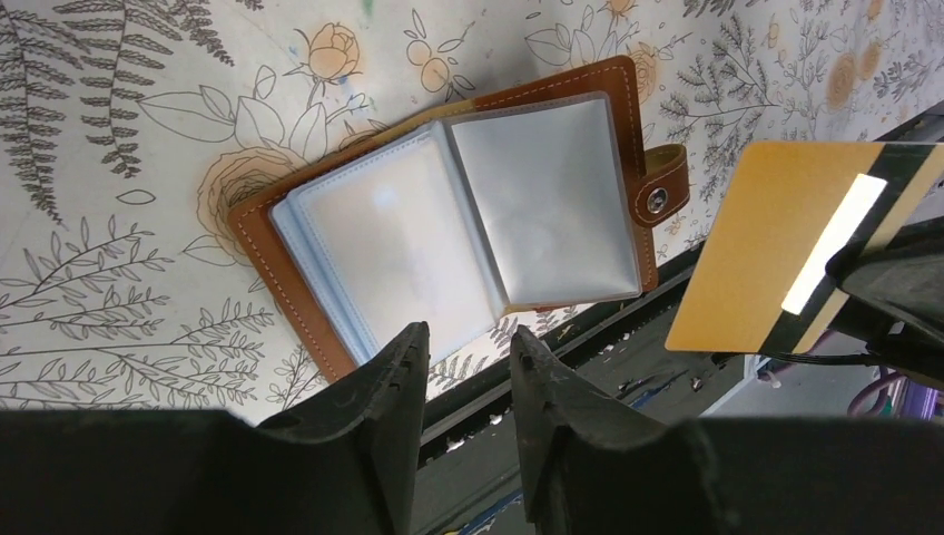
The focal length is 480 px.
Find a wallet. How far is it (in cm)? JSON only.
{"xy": [480, 216], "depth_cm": 19.8}
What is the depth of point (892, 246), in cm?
14.4
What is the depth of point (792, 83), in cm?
31.3
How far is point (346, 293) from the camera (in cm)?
17.8
